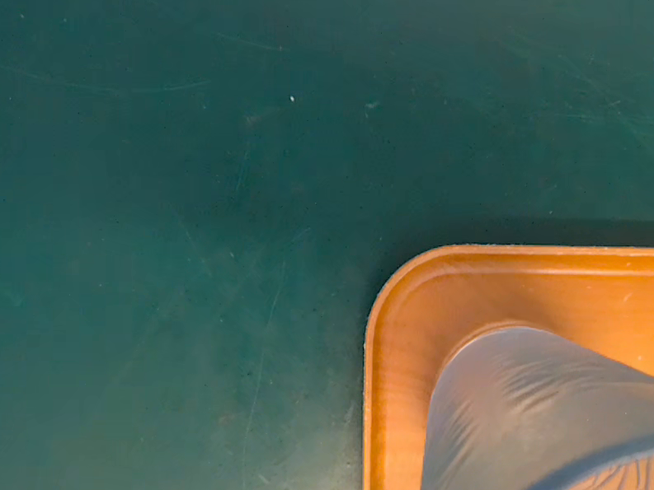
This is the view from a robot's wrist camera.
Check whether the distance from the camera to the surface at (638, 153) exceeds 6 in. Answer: Yep.
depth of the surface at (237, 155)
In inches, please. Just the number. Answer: 8.6
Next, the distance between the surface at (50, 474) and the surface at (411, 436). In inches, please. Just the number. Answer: 5.4
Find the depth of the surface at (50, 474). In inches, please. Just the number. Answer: 8.8
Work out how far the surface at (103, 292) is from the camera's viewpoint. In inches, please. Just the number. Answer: 8.8
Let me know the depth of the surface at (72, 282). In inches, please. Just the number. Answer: 8.8
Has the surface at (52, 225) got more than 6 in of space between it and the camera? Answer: Yep.
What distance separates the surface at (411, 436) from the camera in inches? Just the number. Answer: 8.2
